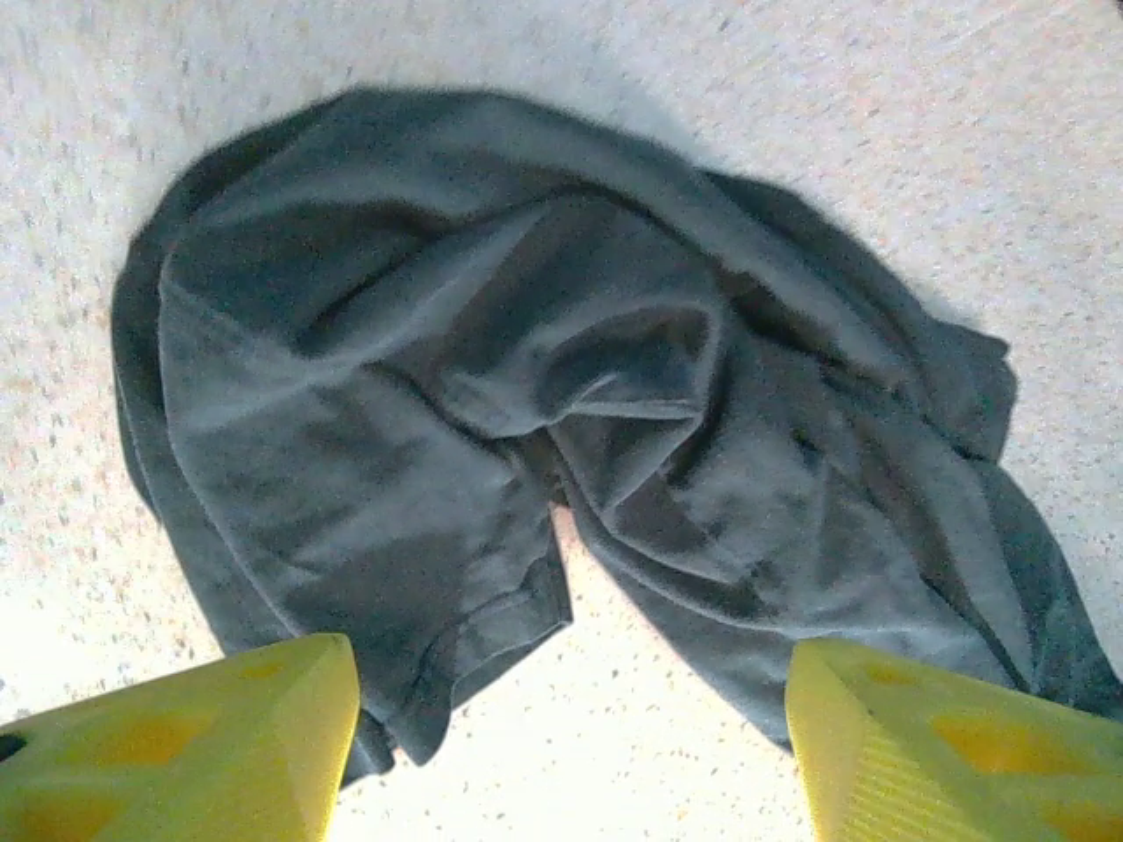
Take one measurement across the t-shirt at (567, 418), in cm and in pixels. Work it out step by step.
True size: about 38.2 cm
Edge pixels: (125, 455), (1015, 381)
Size in the image = sqrt((1015 - 125)^2 + (455 - 381)^2) = 893 px
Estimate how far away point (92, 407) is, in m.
0.23
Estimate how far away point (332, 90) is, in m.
0.26
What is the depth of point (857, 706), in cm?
7.2
